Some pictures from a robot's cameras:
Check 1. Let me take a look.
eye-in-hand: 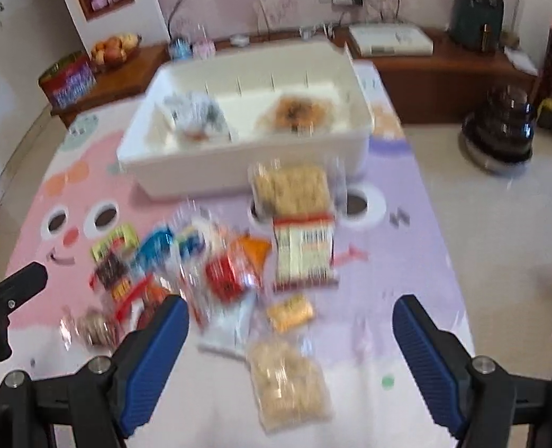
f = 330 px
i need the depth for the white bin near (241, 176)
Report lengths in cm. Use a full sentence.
From where the picture was taken, the white bin near (241, 176) is about 37.7 centimeters away.
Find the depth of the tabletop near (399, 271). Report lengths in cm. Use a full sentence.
Measured from the camera, the tabletop near (399, 271) is 31.6 centimeters away.
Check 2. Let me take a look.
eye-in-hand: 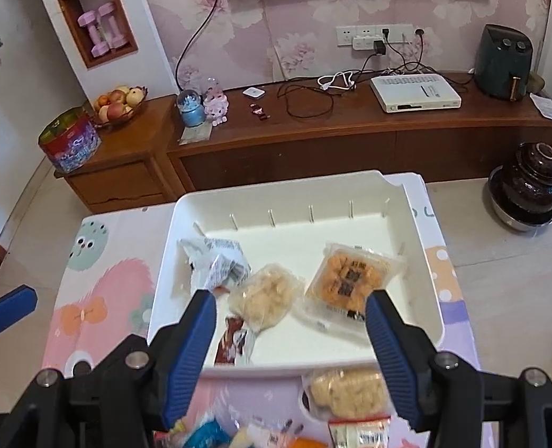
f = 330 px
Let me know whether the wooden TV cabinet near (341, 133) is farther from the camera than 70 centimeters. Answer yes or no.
yes
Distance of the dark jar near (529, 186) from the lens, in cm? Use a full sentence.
The depth at the dark jar near (529, 186) is 94.5 centimeters.
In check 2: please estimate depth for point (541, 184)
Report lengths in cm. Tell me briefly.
Point (541, 184) sits 90.5 centimeters from the camera.
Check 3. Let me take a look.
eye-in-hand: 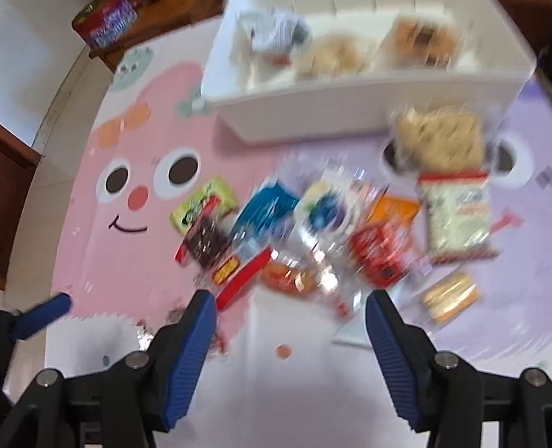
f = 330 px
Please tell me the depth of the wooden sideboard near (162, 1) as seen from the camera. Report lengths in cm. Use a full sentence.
Along the camera's viewing axis, the wooden sideboard near (162, 1) is 97.5 centimeters out.
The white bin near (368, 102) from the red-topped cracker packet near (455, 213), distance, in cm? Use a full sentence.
From the white bin near (368, 102) to the red-topped cracker packet near (455, 213) it is 12.0 centimeters.
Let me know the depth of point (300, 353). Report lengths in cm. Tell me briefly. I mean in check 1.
The distance from the camera to point (300, 353) is 28.3 centimeters.
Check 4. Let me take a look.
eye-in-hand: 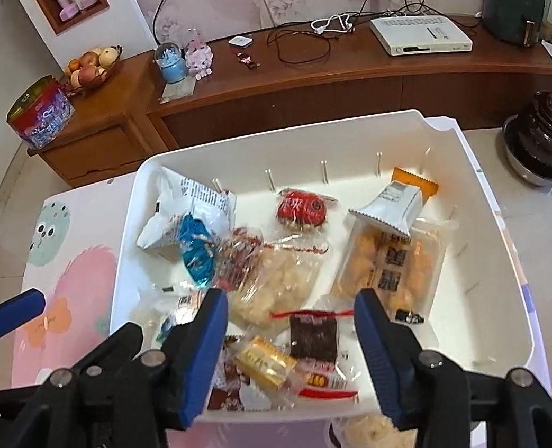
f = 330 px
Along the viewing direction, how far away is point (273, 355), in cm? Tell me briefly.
The picture puts point (273, 355) at a depth of 23.6 centimeters.
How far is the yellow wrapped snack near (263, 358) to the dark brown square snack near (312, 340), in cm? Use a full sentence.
Between the yellow wrapped snack near (263, 358) and the dark brown square snack near (312, 340), the distance is 4.1 centimeters.
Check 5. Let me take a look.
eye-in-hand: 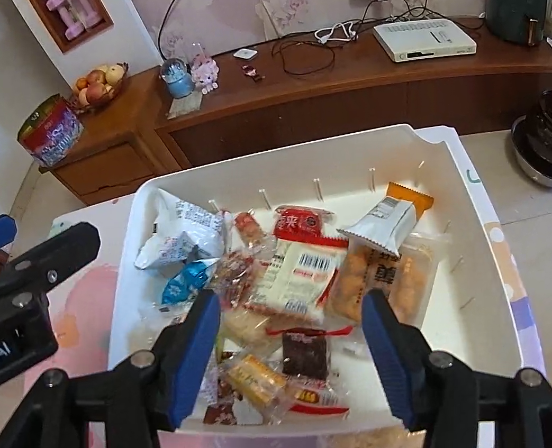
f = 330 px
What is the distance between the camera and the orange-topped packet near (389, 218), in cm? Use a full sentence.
The orange-topped packet near (389, 218) has a depth from the camera of 25.8 centimeters.
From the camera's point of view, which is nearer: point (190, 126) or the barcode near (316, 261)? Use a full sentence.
Depth-wise, of point (190, 126) and the barcode near (316, 261), the nearer is the barcode near (316, 261).
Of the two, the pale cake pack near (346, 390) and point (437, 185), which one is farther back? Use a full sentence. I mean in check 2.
Depth comparison of the pale cake pack near (346, 390) and point (437, 185): the farther is point (437, 185).
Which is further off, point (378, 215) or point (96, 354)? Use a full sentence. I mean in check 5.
Of point (378, 215) and point (96, 354), the one sitting further away is point (96, 354).
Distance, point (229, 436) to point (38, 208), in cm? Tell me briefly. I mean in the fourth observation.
From point (229, 436) to point (38, 208) it is 180.9 centimeters.
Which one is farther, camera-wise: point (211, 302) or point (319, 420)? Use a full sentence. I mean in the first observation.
Between point (319, 420) and point (211, 302), the one that lies farther from the camera is point (211, 302).
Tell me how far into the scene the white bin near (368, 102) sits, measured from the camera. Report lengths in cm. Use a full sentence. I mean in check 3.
The picture puts the white bin near (368, 102) at a depth of 25.7 centimeters.
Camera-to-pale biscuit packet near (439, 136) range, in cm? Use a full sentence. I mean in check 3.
The pale biscuit packet near (439, 136) is at a depth of 24.3 centimeters.
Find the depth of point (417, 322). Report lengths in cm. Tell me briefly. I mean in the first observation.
The range from the camera to point (417, 322) is 9.3 centimeters.
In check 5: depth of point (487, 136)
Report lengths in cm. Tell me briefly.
Point (487, 136) appears at a camera distance of 108.8 centimeters.
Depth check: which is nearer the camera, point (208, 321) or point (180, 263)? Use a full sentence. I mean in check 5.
In the depth comparison of point (208, 321) and point (180, 263), the closer one is point (208, 321).
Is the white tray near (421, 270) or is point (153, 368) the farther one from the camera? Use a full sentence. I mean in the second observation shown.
As for the white tray near (421, 270) and point (153, 368), the farther away is the white tray near (421, 270).
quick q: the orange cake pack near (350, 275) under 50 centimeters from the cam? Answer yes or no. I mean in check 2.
yes
